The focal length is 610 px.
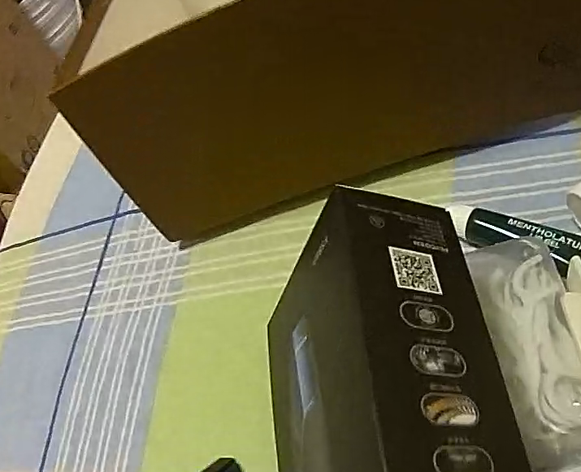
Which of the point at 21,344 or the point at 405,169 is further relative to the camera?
the point at 21,344

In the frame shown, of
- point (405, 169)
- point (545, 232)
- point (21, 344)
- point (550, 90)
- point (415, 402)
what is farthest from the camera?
point (21, 344)

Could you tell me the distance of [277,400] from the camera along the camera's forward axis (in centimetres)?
19.9

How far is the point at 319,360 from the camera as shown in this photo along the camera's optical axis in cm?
17.2

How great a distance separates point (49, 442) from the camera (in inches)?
11.49

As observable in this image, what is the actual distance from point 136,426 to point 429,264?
17.2 centimetres

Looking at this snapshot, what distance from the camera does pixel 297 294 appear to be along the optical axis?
0.201m

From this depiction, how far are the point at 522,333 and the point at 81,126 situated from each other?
0.212 m

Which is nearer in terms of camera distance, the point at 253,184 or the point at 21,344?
the point at 253,184

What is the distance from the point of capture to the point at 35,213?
43.7 centimetres

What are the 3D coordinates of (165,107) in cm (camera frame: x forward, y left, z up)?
(26.8, 5.8, 5.8)

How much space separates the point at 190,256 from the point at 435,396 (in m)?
0.211

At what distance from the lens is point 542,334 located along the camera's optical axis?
192mm

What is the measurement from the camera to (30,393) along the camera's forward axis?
0.322 m

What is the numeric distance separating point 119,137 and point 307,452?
0.178 meters

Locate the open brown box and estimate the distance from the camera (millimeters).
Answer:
(430,40), 248 millimeters

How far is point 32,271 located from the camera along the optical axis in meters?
0.394

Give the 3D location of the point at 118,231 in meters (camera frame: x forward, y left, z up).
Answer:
(0.375, 0.110, 0.005)
